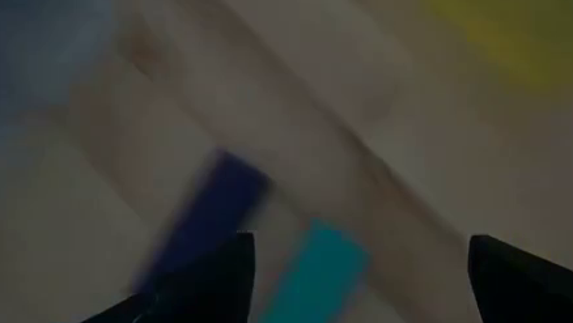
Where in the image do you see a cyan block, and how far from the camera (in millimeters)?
[301,310], 180 millimeters

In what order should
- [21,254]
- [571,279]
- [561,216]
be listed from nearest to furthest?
[571,279] < [561,216] < [21,254]

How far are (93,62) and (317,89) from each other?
110 mm

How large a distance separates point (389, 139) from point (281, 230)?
6.6 centimetres

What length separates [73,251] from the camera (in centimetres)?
20.6

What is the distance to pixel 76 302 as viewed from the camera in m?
0.20

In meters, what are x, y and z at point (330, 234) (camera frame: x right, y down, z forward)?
(0.020, 0.032, 0.186)

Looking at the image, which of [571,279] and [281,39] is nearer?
[571,279]

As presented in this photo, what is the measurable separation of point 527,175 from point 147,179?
7.04 inches

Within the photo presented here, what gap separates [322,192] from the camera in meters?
0.20

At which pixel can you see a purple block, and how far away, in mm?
(209, 217), 196 mm

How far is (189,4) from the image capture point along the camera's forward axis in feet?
0.71

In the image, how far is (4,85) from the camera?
0.22 m

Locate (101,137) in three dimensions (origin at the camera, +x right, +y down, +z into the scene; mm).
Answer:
(-88, -11, 212)

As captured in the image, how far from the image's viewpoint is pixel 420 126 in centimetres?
19.7

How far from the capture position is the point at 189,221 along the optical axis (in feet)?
0.65

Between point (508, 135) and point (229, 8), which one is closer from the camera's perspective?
point (508, 135)

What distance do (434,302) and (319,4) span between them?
0.15 m

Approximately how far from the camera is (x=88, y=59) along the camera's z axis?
0.714 ft
